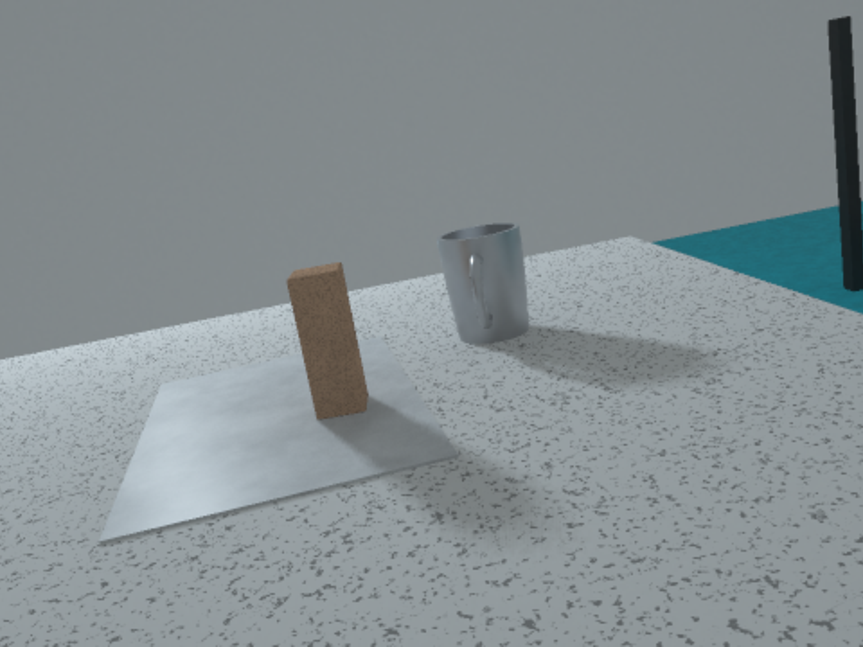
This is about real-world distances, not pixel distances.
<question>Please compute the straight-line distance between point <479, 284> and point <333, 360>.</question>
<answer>Approximately 15.5 centimetres</answer>
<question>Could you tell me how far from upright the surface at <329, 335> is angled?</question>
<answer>Approximately 0°</answer>
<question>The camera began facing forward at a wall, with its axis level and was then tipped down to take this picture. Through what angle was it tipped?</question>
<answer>Approximately 14°</answer>
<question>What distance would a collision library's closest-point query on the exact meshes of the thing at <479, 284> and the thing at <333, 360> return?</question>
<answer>Approximately 11.4 centimetres</answer>
